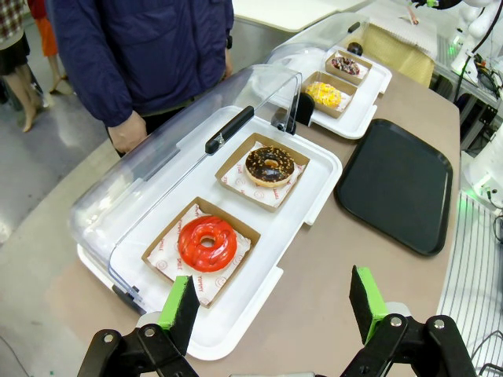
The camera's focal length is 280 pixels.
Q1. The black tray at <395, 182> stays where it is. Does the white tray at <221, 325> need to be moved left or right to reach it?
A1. right

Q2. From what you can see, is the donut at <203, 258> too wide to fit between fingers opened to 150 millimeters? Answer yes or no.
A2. no

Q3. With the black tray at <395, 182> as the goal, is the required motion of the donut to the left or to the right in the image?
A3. right

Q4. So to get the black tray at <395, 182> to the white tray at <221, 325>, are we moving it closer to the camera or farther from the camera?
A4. closer

